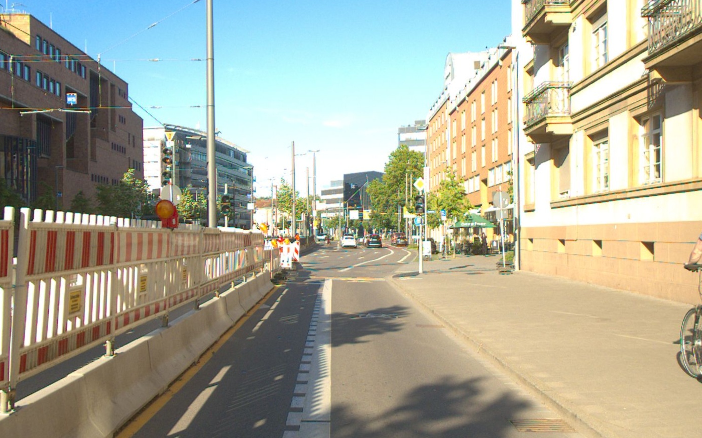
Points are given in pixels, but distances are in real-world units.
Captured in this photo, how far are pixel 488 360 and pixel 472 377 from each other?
129cm

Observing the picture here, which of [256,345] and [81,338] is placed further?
[256,345]

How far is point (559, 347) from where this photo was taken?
10.6m

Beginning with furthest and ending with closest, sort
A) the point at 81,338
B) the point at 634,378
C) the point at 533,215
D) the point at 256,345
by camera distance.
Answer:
the point at 533,215 → the point at 256,345 → the point at 634,378 → the point at 81,338

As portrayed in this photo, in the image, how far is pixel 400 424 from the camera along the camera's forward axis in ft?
22.0

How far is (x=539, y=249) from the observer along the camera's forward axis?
28.9m

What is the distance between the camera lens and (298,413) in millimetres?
7113

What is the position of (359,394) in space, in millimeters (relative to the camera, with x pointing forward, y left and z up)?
(7854, -81, -1631)

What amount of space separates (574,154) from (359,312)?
36.1 feet

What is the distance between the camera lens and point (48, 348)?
509 centimetres

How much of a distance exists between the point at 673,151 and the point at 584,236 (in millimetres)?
6504

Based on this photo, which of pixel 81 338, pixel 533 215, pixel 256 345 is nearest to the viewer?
pixel 81 338

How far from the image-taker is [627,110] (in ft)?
65.1

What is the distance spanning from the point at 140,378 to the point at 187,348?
7.42 feet

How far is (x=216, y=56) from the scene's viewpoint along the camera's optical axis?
2847cm

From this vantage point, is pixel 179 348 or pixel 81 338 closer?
pixel 81 338

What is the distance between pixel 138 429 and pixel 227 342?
519cm

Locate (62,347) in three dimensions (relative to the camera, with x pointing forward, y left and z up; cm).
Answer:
(531, 190, -81)

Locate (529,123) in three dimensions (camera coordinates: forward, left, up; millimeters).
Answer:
(27043, -5934, 3037)

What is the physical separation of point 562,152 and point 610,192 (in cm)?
566

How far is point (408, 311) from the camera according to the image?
17043 millimetres

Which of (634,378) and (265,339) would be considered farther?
(265,339)

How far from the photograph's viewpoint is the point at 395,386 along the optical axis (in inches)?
330
